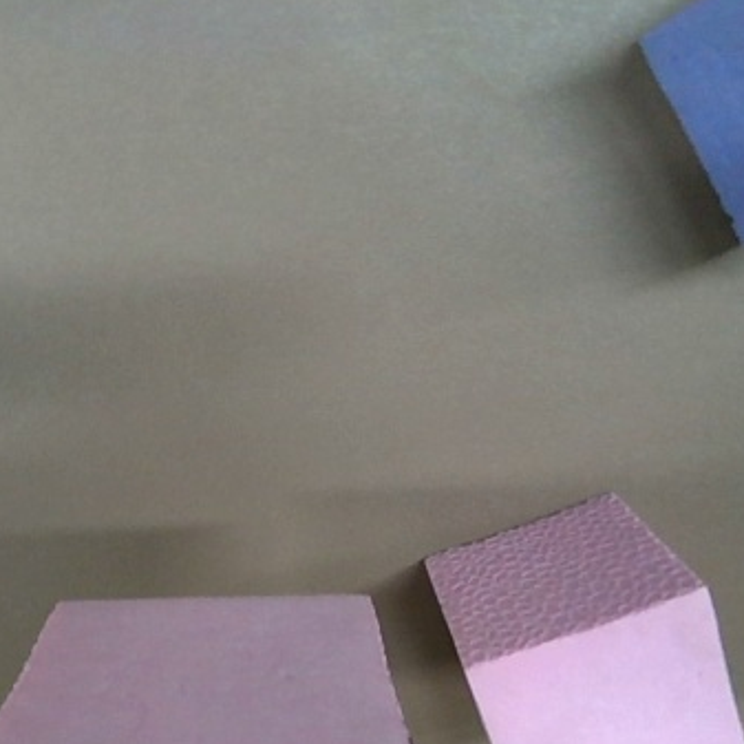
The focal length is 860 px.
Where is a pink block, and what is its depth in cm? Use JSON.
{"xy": [581, 625], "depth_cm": 20.3}
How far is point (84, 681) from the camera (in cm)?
13.9
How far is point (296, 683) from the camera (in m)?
0.14
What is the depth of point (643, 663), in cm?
20.2
